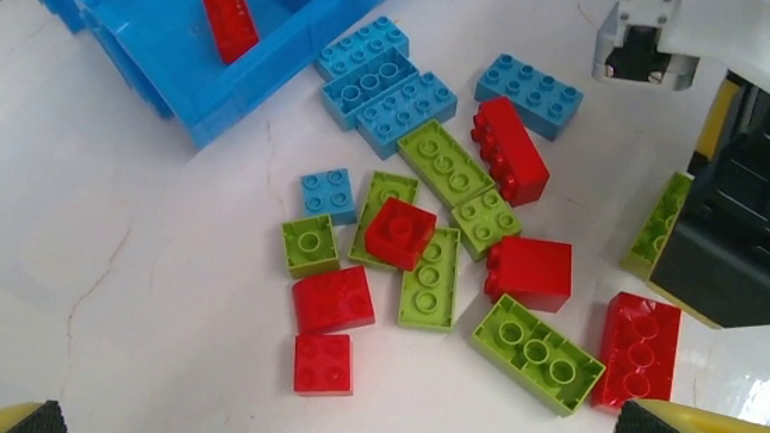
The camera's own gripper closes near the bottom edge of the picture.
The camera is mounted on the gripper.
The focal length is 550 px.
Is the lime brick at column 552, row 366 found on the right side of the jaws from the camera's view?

Yes.

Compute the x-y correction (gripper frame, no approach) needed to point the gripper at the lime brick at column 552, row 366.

4.7 inches right, 4.9 inches down.

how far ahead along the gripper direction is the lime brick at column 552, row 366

Approx. 6.5 inches.

